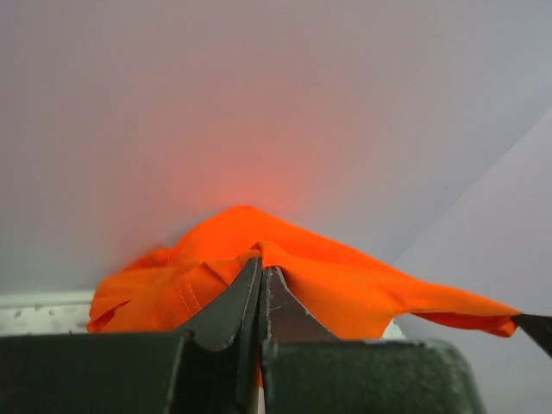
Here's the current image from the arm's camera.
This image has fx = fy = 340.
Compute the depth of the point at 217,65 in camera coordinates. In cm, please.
approximately 38.2 cm
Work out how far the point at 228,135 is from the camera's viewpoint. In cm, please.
approximately 45.9 cm
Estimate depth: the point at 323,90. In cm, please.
approximately 46.2 cm
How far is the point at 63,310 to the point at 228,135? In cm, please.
approximately 39.0 cm
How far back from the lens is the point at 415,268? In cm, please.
approximately 98.3 cm
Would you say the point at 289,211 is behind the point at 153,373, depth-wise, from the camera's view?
yes
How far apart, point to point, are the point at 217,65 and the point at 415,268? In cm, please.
approximately 83.1 cm
